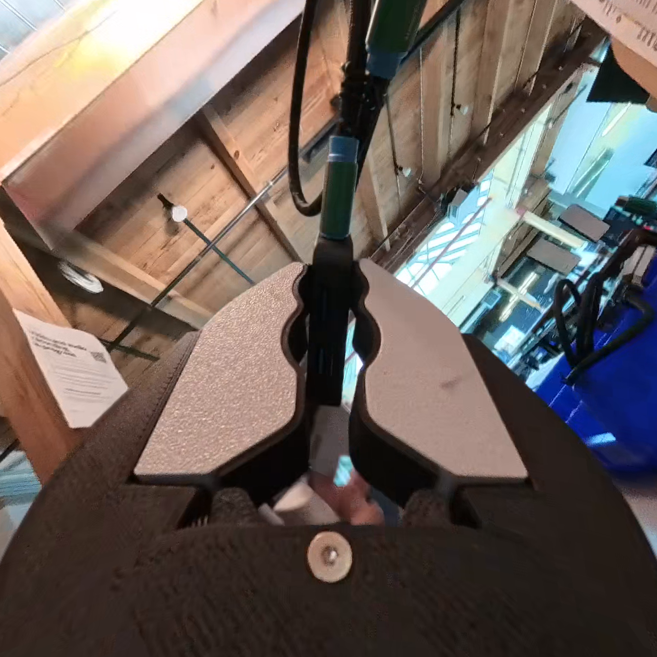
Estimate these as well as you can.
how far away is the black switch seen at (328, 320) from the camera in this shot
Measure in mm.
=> approximately 125 millimetres
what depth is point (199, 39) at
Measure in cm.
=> approximately 161.8 centimetres
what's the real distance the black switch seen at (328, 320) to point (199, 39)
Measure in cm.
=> approximately 208.3 centimetres
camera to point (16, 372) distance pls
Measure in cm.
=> approximately 103.1 centimetres
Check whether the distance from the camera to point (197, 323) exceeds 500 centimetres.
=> no
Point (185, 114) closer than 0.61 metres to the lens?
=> no
